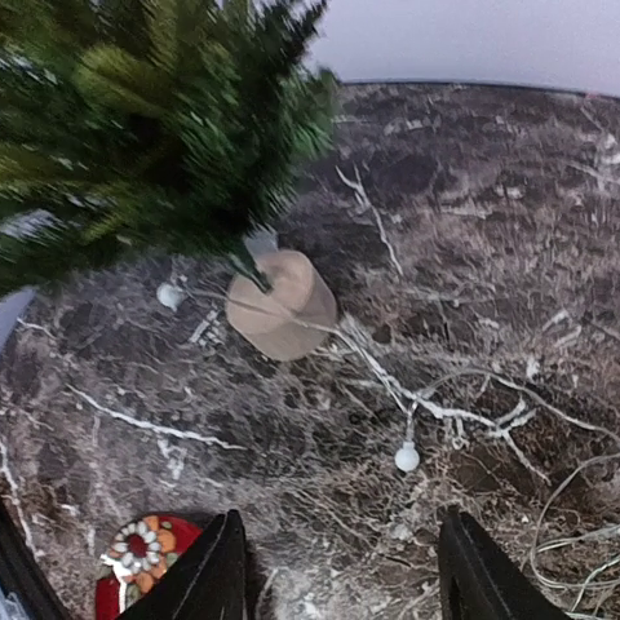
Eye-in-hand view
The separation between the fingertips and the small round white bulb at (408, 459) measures twenty centimetres.
